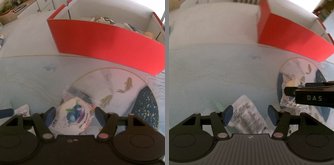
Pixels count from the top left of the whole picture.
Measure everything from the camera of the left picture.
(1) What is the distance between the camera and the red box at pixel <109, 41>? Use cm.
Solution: approx. 15.7 cm
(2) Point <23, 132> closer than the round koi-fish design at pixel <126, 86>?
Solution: yes
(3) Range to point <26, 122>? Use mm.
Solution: approx. 71 mm
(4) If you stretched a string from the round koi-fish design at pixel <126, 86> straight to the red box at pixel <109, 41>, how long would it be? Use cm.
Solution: approx. 10.9 cm
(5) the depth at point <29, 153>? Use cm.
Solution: approx. 3.3 cm
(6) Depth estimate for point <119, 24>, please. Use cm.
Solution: approx. 27.7 cm
